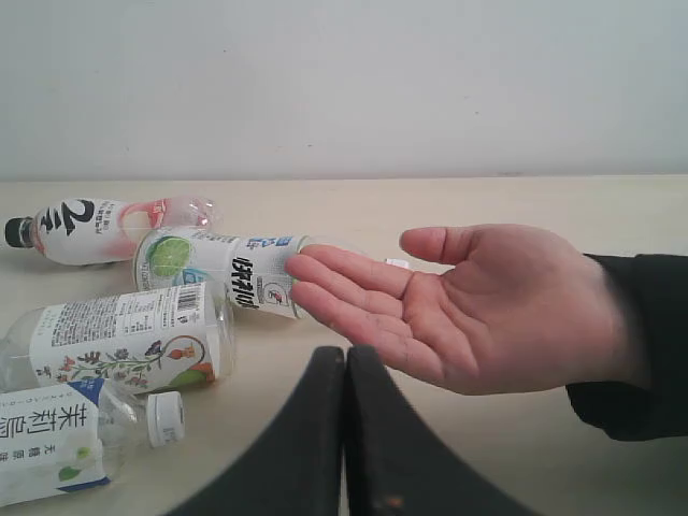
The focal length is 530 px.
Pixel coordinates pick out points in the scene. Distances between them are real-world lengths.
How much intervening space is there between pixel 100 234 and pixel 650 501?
45.5 centimetres

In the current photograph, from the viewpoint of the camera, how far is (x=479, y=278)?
23.9 cm

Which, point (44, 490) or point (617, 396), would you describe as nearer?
point (617, 396)

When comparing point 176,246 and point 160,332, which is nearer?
point 160,332

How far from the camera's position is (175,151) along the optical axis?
696mm

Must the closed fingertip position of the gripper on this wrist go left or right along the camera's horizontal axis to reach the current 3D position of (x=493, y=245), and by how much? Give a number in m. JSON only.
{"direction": "right", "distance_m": 0.068}

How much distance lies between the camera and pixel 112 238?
47.9 centimetres

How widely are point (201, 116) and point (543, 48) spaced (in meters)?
0.413

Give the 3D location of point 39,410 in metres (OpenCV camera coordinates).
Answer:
(-0.164, 0.093, 0.290)

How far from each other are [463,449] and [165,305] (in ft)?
0.700

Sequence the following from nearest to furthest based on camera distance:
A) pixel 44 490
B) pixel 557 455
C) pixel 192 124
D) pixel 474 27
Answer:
pixel 44 490
pixel 557 455
pixel 474 27
pixel 192 124

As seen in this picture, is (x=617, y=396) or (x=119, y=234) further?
(x=119, y=234)

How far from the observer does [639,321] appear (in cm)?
21.2

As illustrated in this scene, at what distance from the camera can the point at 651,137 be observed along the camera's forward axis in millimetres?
658

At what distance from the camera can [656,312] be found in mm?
207

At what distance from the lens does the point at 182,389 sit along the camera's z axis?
39.0cm

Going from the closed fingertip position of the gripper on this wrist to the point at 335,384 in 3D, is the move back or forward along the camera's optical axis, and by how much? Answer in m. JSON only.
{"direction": "back", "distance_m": 0.023}

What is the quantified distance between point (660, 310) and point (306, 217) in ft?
1.421

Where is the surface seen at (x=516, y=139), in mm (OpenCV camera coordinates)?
(218, -124, 667)

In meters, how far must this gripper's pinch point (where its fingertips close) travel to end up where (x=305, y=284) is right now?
0.134

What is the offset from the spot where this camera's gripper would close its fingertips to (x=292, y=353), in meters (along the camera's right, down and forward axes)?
(-0.038, 0.058, 0.296)

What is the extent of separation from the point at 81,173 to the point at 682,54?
29.66 inches

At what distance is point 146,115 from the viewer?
670mm

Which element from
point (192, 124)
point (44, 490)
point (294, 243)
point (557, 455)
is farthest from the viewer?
point (192, 124)

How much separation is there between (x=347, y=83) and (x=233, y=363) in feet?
1.228

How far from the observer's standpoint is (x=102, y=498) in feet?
1.046

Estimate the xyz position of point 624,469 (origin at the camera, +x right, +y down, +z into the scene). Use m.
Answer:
(0.168, 0.138, 0.319)
